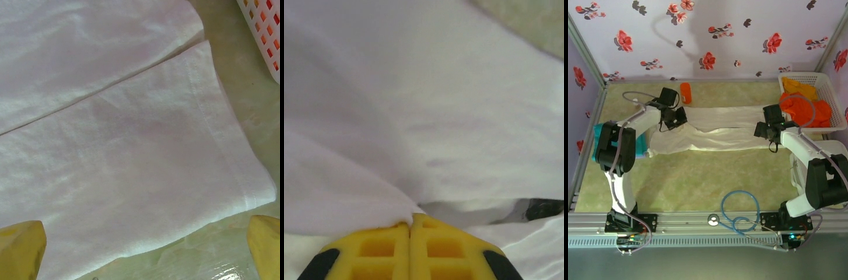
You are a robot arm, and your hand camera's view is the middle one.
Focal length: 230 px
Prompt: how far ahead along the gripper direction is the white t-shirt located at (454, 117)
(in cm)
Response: 8.4 cm.

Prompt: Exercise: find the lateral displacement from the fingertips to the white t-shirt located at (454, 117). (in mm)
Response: 31 mm to the right.

